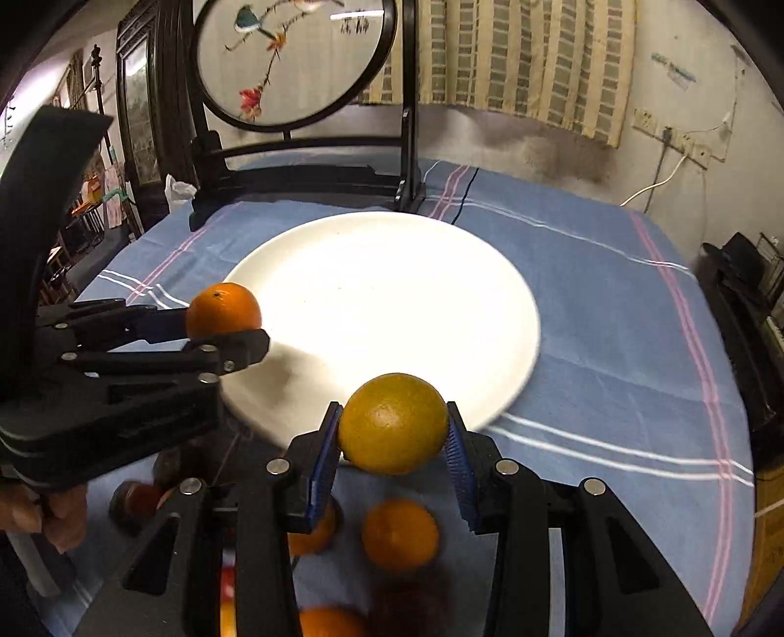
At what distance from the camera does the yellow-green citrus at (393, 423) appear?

Roughly 9.8 cm.

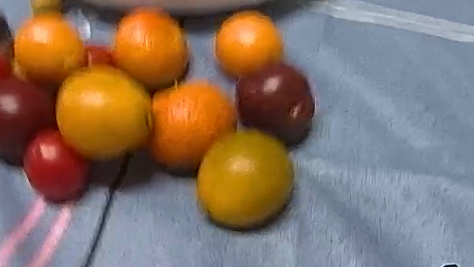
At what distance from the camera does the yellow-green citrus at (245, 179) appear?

Roughly 18.9 cm.

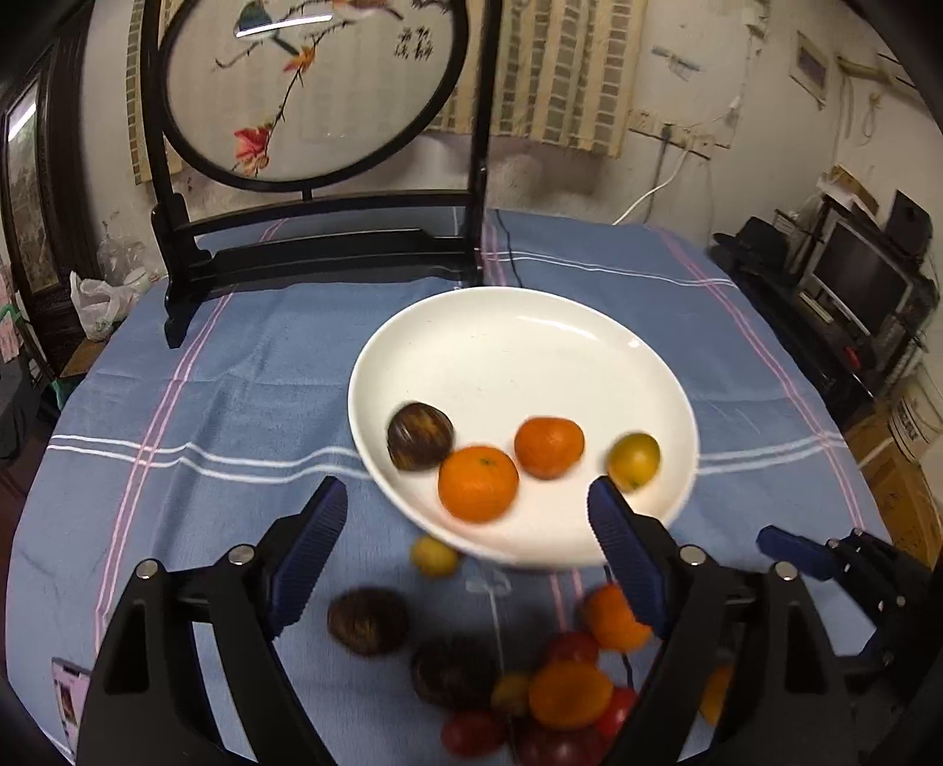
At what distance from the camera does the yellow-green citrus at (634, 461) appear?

Roughly 20.6 cm.

